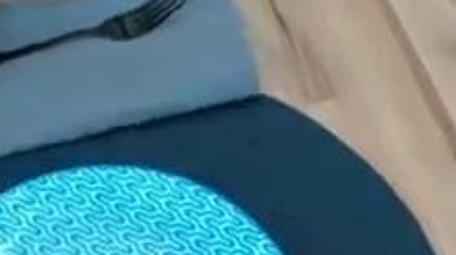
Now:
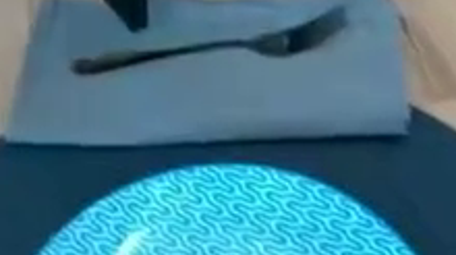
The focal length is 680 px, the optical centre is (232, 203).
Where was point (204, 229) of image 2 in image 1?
[87, 228]
